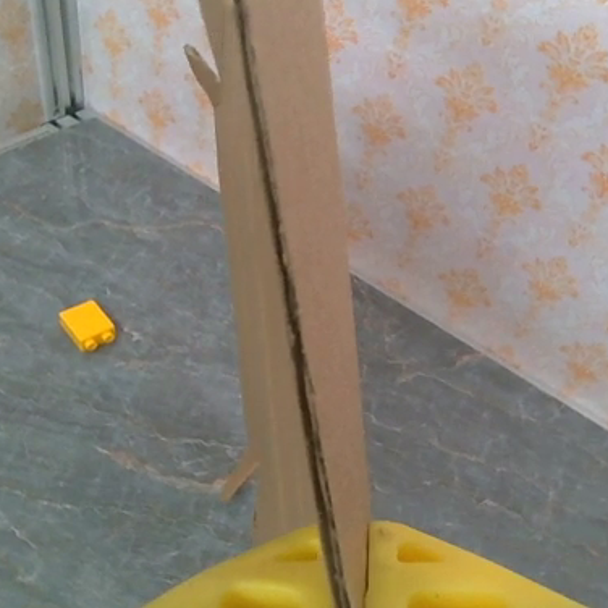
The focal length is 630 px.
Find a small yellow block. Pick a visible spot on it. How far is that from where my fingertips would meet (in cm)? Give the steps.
Where the fingertips would meet: pixel (366, 552), depth ≈ 9.3 cm
Small yellow block: pixel (86, 324), depth ≈ 54.5 cm
Forward = object depth - fingertip depth = 54.5 - 9.3 = 45.2 cm
Right of the fingertips ≈ -24.0 cm
Down from the fingertips ≈ -2.7 cm
Distance = √(forward² + right² + down²) = √(45.2² + (-24.0)² + (-2.7)²) = 51.2 cm
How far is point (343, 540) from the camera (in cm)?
6.9
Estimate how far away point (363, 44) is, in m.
0.572
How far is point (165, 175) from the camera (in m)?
0.735
